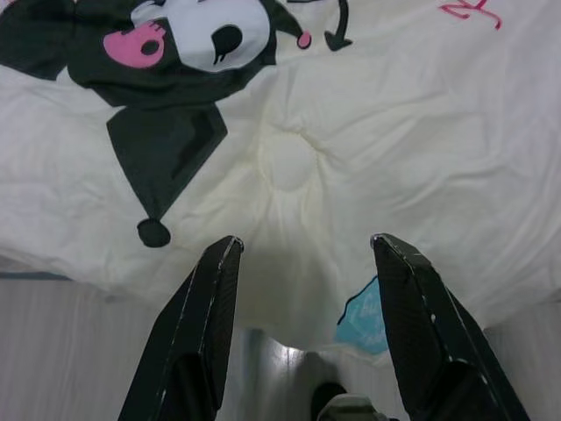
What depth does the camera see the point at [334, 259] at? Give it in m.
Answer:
0.224
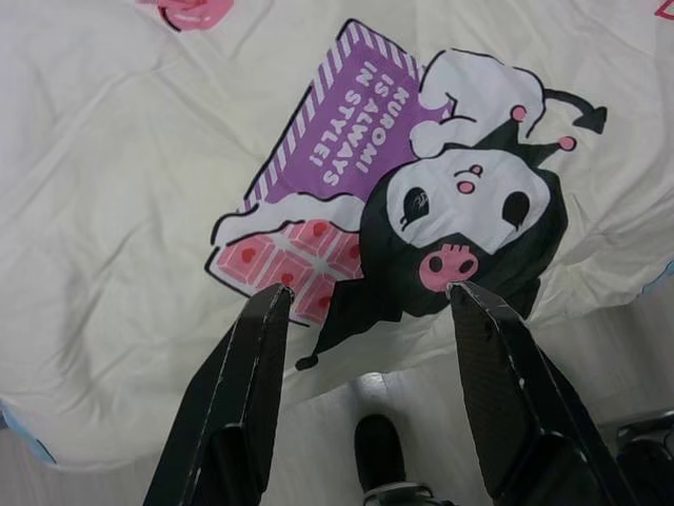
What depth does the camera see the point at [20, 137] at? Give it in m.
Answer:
0.248
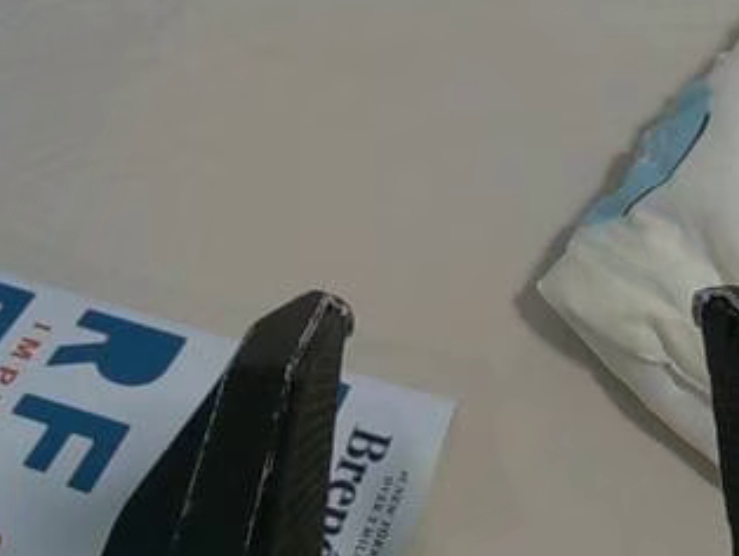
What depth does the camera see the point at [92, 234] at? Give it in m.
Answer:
0.367
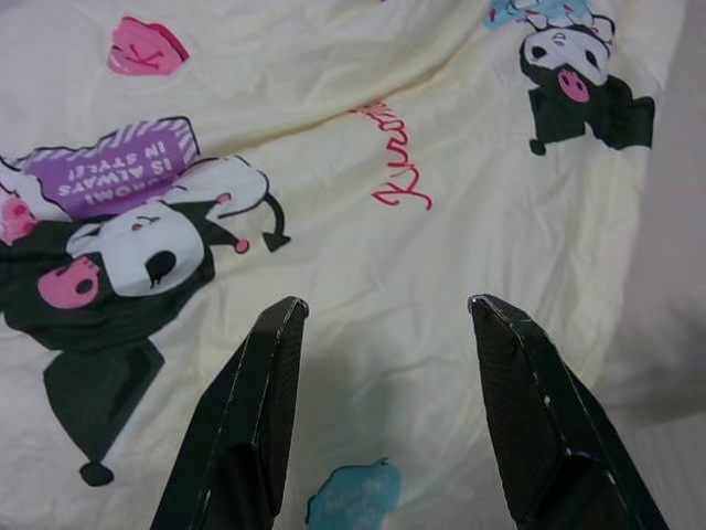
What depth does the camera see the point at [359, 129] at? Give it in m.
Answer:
0.372
